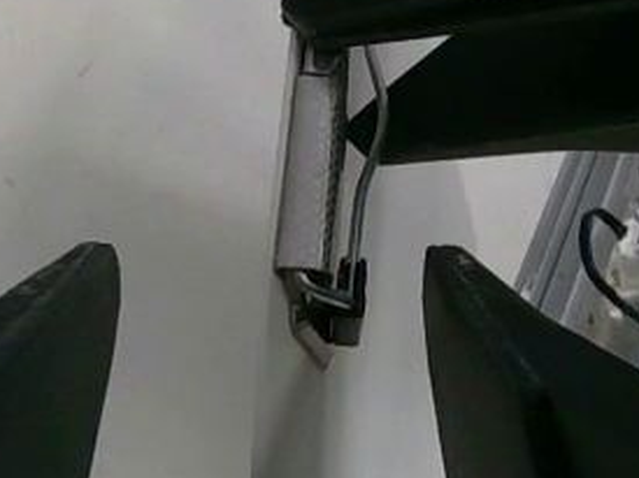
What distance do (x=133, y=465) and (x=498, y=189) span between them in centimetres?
27.4

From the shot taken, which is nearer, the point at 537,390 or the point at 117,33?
the point at 537,390

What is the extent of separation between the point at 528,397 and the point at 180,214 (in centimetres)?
34.3

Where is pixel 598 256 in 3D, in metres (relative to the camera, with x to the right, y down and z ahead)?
(0.175, 0.010, 0.575)

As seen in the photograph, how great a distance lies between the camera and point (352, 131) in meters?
0.173

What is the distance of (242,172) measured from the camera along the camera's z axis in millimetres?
440

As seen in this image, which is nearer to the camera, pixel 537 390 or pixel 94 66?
pixel 537 390

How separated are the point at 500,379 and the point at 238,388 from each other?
0.340 m

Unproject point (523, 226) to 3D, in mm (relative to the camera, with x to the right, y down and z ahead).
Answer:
(125, -9, 559)

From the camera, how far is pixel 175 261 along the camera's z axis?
413 mm

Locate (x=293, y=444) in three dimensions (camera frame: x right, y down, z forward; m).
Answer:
(-0.004, 0.034, 0.155)

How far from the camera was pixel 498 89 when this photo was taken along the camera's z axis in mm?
168

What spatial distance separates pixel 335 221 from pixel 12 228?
0.255 meters

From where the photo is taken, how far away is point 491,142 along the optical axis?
0.168 metres

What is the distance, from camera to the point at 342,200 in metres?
0.153

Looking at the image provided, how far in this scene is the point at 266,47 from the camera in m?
0.456

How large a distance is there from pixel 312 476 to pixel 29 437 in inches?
2.64

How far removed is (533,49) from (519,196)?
1.320 feet

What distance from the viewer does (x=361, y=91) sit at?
17.3 centimetres

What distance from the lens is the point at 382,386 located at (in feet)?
0.676
